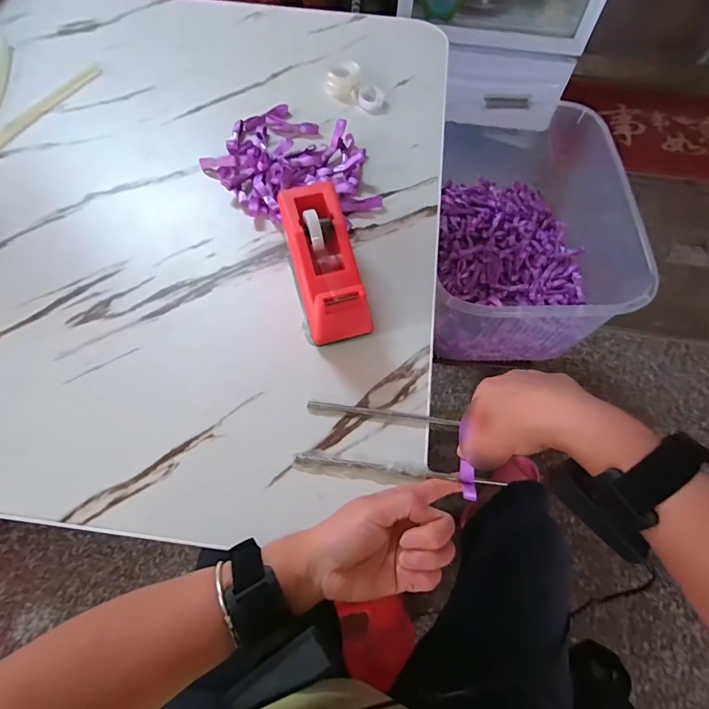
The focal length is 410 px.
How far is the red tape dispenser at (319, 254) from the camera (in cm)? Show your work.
Edge pixels: (304, 186), (344, 340)
Real size ≈ 15.9 cm
Apparent size = √((344 − 304)² + (340 − 186)²) = 159 px
Distance = focal length × real size / apparent size = 410 × 15.9 / 159 = 41.0 cm
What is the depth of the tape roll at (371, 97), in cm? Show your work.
Edge pixels: (371, 85), (371, 113)
Real size ≈ 3.9 cm
Apparent size = 113 − 85 = 28 px
Distance = focal length × real size / apparent size = 410 × 3.9 / 28 = 57.1 cm
